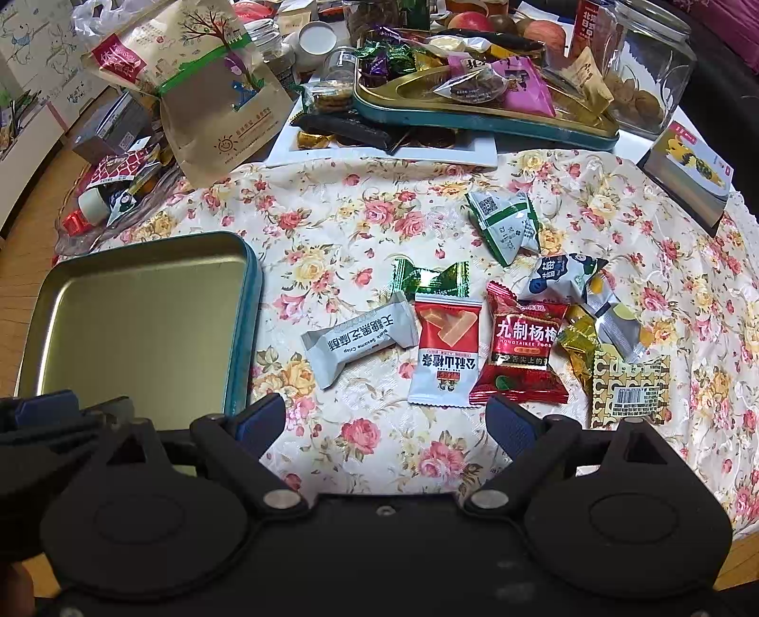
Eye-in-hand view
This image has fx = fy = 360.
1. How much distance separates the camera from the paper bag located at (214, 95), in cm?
The paper bag located at (214, 95) sits about 28.2 cm away.
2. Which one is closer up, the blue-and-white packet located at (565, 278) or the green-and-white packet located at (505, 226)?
The blue-and-white packet, by the look of it.
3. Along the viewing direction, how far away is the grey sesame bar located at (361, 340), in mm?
It's roughly 230 mm from the lens.
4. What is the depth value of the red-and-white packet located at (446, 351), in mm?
232 mm or so.
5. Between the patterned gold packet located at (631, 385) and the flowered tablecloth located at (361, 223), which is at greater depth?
The flowered tablecloth, by depth.
